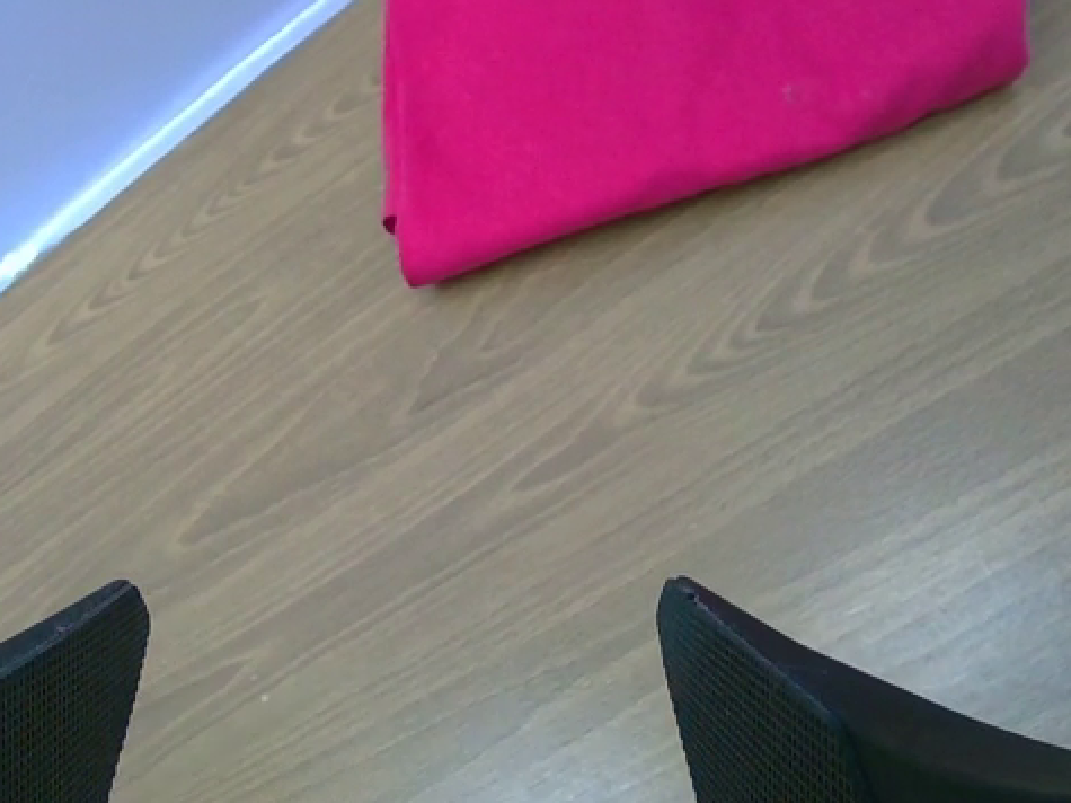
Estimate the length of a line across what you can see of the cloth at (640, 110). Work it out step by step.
Real span: about 23.1 cm
Opposite edges: (384, 110), (941, 110)
Span in pixels = 941 - 384 = 557 px
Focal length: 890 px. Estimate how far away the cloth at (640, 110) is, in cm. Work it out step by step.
Distance = focal length * real span / span in pixels = 890 * 23.1 / 557 = 36.9 cm
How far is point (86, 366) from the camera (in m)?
0.49
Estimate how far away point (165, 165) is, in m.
0.51
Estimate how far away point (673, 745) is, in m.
0.30
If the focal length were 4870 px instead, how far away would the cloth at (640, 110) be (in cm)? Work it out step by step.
Distance = focal length * real span / span in pixels = 4870 * 23.1 / 557 = 202.0 cm
